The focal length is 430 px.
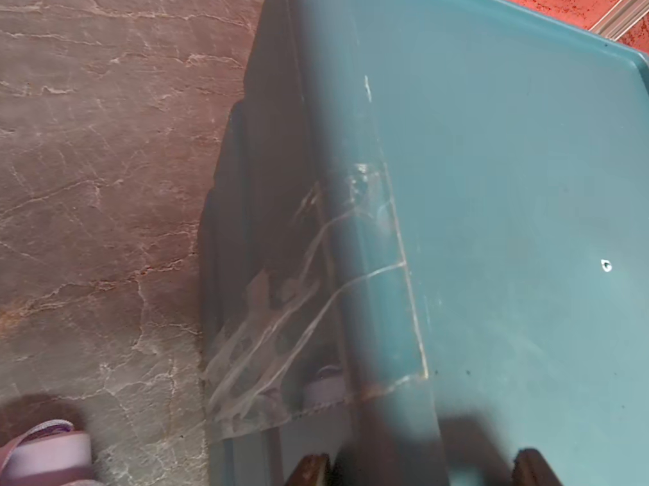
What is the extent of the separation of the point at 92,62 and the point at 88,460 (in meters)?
0.243

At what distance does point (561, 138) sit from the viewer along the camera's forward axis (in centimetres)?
14.4

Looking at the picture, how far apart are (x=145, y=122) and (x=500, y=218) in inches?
11.31

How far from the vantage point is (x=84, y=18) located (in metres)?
0.351

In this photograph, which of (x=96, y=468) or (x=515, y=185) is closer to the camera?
(x=515, y=185)

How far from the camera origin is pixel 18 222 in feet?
0.960

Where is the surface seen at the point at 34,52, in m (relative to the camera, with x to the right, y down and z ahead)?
(-0.184, -0.119, 0.331)

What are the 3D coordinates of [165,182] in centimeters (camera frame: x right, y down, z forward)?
(-10.4, -4.0, 32.8)

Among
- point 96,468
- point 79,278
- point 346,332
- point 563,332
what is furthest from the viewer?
point 79,278

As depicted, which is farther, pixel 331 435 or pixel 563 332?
pixel 563 332

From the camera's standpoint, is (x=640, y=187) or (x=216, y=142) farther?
(x=216, y=142)

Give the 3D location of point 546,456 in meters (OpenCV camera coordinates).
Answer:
(0.053, 0.048, 0.095)

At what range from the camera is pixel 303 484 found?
8.7cm

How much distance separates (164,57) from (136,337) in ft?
0.650

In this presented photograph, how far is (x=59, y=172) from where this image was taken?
309 millimetres

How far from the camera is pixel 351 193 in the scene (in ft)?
0.319

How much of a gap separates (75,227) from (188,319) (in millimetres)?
83

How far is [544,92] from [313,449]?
0.138 metres

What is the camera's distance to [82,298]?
0.288 meters

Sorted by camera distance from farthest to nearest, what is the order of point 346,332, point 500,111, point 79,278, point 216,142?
point 216,142, point 79,278, point 500,111, point 346,332

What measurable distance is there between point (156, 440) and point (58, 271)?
10.7cm

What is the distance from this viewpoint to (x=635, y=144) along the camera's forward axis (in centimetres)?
16.4

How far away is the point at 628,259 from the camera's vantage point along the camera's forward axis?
0.445 feet
